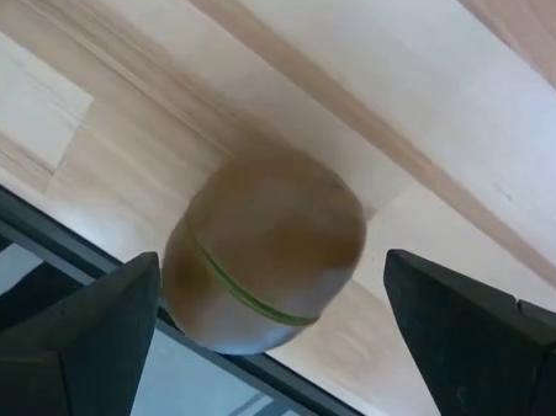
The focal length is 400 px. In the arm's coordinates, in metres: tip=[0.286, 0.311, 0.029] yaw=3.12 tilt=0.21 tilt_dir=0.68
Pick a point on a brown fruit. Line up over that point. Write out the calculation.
Brown fruit: at (268, 238)
Where the gripper would land: (274, 264)
Offset right in the image ≈ -0.002 m
Offset up in the image ≈ 0.009 m
Image right, in the arm's axes = (cos(yaw), sin(yaw)) = (cos(3.12), sin(3.12)) = (-1.000, 0.022)
Image up, in the arm's axes = (-sin(yaw), cos(yaw)) = (-0.022, -1.000)
Move = offset right × image right + offset up × image up = -0.002 × (-1.000, 0.022) + 0.009 × (-0.022, -1.000) = (0.002, -0.009) m
Goal = tip + move = (0.286, 0.311) + (0.002, -0.009) = (0.288, 0.302) m
Length of the move = √(0.002² + (-0.009)²) = 0.009 m
Lined up before the move (within 0.02 m)? 0.009 < 0.02, so yes
